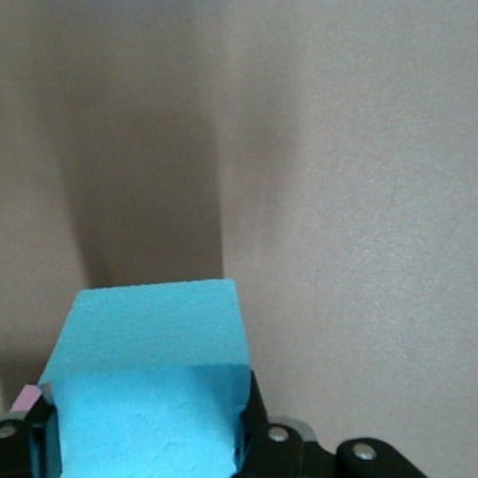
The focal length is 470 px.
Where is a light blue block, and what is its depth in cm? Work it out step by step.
Location: (146, 372)
Edges: (53, 397), (248, 397)
Size in the image = 248 - 53 = 195 px
Real size ~ 5.2 cm
Depth = focal length * real size / size in the image = 470 * 5.2 / 195 = 12.5 cm
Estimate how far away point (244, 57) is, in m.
0.176
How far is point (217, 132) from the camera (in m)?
0.187
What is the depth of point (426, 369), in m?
0.204
